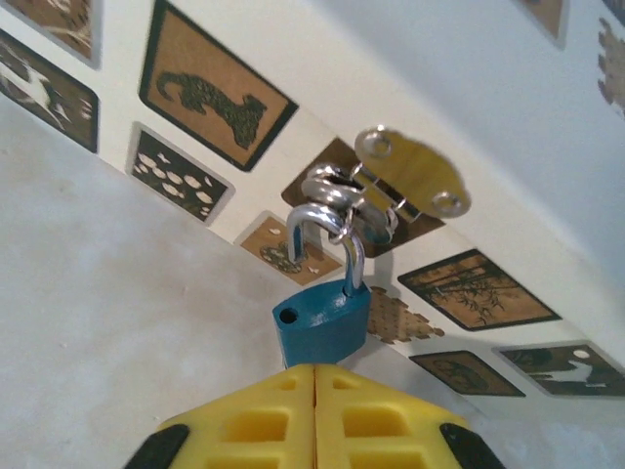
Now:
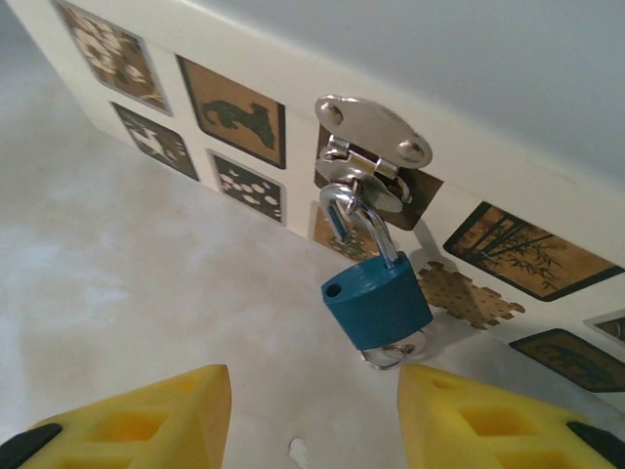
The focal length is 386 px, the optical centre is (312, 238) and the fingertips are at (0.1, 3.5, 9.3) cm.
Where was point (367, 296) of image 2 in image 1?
[326, 325]
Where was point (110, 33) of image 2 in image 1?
out of view
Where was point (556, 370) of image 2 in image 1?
[438, 377]
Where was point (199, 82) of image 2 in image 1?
[176, 45]
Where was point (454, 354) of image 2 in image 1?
[364, 365]
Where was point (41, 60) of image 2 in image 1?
out of view
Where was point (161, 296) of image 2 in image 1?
[34, 306]
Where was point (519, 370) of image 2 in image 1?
[413, 378]
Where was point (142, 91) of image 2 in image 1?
[56, 21]
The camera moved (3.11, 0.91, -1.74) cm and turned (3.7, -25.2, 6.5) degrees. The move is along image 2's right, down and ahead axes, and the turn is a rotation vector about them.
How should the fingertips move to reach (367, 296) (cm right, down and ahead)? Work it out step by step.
Same point in image 1: (326, 325)
Lens distortion: small
Without the rotation = (326, 325) rotated by (-3.7, 25.2, -6.5) degrees = (526, 352)
Disparity in x = 526 - 367 = 159 px
Pixels from centre = 526 - 312 = 214 px
Depth = (focal length * move right - pixels from centre * move ahead) / disparity = (386 * 3.11 - 214 * (-1.74)) / 159 = (1200.46 - (-372.36)) / 159 = 1572.82 / 159 = 9.9 cm
Right of the camera = (x - centre x) * depth / focal length = (367 - 312) * 9.9 / 386 = 1.4 cm
Down from the camera = (y - centre y) * depth / focal length = (296 - 238) * 9.9 / 386 = 1.5 cm
Offset = (right, down, depth) - fingertips = (1.4, 1.5, 9.9) - (0.1, 3.5, 9.3) = (1.3, -2.0, 0.6) cm
Between the fingers? maybe
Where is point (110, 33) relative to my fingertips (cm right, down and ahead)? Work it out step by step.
Same point in image 1: out of view, so can't triangulate
Estimated depth ≈ 9.3 cm
Right of the camera = (x - centre x) * depth / focal length = (110 - 312) * 9.3 / 386 = -4.9 cm
Down from the camera = (y - centre y) * depth / focal length = (33 - 238) * 9.3 / 386 = -4.9 cm
Offset = (right, down, depth) - fingertips = (-4.9, -4.9, 9.3) - (0.1, 3.5, 9.3) = (-5.0, -8.4, 0.0) cm
Between the fingers? no
